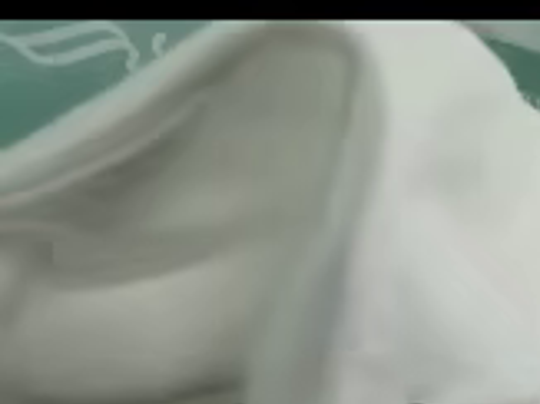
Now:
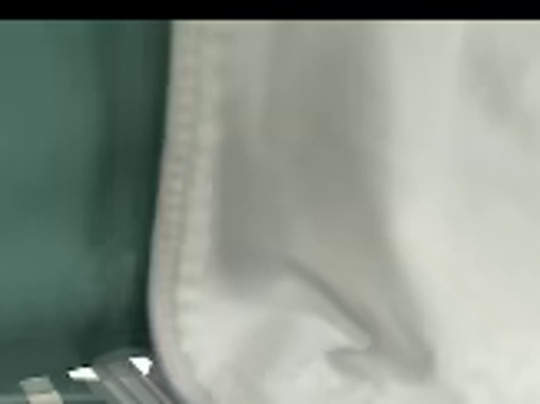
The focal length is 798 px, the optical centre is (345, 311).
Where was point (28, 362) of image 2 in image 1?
out of view
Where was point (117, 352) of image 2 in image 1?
out of view
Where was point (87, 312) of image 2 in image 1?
out of view
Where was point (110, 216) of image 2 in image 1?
out of view
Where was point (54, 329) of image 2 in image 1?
out of view
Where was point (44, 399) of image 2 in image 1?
out of view
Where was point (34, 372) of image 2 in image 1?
out of view
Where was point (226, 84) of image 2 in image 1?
out of view
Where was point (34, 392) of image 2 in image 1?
out of view
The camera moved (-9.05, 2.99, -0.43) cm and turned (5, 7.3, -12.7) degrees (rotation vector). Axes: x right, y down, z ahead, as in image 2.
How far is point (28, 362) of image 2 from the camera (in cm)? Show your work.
Same point in image 1: out of view, so can't triangulate
Depth ~ 12.4 cm
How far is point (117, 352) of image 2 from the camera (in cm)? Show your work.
Same point in image 1: out of view, so can't triangulate
Depth ~ 13.7 cm
